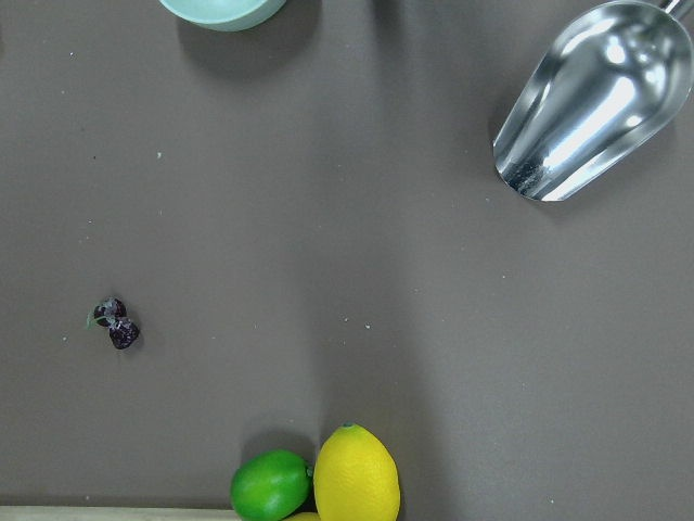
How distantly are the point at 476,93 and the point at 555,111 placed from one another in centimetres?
6.5

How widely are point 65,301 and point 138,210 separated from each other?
116mm

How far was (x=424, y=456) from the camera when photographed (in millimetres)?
415

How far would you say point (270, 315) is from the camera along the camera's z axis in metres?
0.441

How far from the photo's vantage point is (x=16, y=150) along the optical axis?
0.491 metres

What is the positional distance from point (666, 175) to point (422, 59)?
0.683 ft

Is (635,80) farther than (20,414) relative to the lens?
No

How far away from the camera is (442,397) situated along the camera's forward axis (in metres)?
0.411

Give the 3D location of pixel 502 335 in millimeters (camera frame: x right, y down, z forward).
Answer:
(123, 62, 401)

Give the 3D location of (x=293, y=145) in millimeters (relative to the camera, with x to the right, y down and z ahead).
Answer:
(-48, -98, 435)

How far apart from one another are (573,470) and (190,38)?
0.488 m

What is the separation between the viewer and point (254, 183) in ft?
1.452

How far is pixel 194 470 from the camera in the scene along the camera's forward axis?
0.456m

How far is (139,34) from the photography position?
464 mm

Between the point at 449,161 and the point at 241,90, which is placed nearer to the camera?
the point at 449,161

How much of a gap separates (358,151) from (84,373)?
1.093 feet

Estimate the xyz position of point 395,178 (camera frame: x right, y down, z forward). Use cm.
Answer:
(3.9, -6.7, 41.7)

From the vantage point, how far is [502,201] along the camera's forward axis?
400 millimetres

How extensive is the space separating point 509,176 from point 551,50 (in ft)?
0.307

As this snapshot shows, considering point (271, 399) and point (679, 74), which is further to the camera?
point (271, 399)

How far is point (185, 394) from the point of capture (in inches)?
18.00

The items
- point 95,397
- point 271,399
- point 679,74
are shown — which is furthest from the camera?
point 95,397

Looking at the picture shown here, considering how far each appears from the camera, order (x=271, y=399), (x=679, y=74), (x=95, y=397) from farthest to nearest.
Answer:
(x=95, y=397) > (x=271, y=399) > (x=679, y=74)
